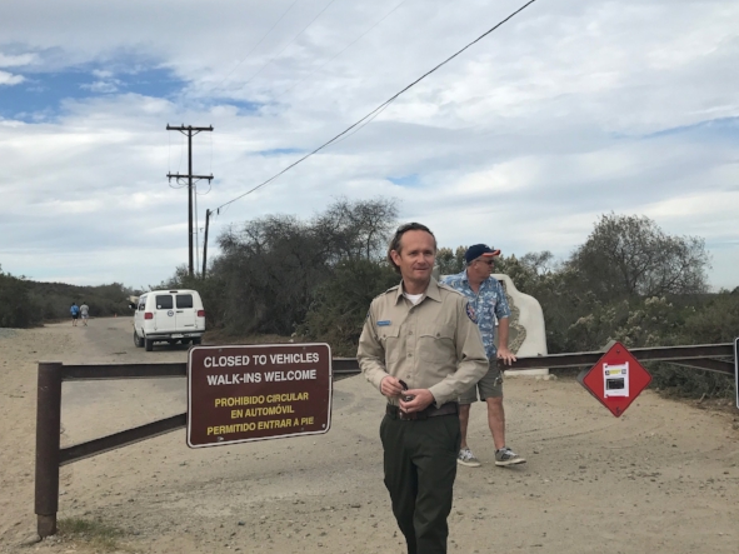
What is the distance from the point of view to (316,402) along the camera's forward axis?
6.27m

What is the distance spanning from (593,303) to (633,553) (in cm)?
1544

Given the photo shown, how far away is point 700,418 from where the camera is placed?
31.4 ft

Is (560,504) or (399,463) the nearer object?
(399,463)

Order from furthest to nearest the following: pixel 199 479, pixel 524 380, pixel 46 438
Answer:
1. pixel 524 380
2. pixel 199 479
3. pixel 46 438

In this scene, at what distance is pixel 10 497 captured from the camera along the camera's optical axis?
254 inches

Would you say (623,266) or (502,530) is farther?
(623,266)

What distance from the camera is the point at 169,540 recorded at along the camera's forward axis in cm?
518

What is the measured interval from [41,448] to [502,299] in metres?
3.73

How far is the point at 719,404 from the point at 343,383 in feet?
20.2

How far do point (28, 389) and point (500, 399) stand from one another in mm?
10266

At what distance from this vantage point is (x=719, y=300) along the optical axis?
42.1 feet

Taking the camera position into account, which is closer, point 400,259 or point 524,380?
point 400,259

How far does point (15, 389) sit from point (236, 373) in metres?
9.96

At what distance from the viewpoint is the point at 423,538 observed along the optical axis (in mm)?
3608

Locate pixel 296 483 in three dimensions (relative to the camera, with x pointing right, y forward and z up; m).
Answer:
(-0.59, 6.73, -1.69)

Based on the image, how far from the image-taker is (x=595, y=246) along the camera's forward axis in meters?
29.2

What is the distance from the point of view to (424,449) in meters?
3.62

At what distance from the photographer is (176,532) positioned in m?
5.37

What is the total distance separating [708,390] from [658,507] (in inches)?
218

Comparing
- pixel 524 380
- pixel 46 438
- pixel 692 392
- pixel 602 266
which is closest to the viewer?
pixel 46 438

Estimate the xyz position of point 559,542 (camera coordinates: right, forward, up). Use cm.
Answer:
(115, 506, -161)

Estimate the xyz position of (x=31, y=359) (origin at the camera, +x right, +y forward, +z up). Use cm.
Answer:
(-895, 2160, -218)
